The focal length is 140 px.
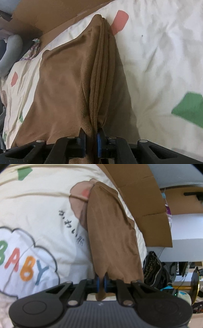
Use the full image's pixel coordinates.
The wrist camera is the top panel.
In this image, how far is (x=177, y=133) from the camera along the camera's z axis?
0.152 meters

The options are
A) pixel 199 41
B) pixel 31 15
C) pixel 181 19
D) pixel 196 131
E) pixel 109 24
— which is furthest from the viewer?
pixel 31 15

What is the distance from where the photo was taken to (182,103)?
6.39 inches

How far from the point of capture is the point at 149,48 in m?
0.227

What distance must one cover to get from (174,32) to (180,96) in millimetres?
106

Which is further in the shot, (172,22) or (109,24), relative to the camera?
(109,24)

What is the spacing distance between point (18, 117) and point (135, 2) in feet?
1.994

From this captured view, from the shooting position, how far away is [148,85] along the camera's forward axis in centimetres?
20.7

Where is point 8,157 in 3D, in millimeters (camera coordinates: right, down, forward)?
(-52, 41, 60)

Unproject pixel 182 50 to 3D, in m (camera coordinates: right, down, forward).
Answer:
(0.119, -0.050, 0.183)

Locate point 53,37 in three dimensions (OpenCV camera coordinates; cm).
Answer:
(-21.3, -20.8, 60.3)

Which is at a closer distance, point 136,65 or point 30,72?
point 136,65

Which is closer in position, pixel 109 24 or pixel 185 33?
pixel 185 33

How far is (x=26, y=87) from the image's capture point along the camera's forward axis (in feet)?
1.757

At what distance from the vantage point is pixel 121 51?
0.268 m

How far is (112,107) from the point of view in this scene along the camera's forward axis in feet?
0.774

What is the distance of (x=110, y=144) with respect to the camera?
3.77 inches

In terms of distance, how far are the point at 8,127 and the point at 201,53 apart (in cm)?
75.1

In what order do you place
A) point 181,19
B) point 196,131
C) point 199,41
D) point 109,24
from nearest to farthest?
point 196,131
point 199,41
point 181,19
point 109,24

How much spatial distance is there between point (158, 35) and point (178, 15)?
5.3 cm

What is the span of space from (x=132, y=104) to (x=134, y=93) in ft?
0.054

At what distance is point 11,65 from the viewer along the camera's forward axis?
634 mm

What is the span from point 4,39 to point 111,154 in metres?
0.916
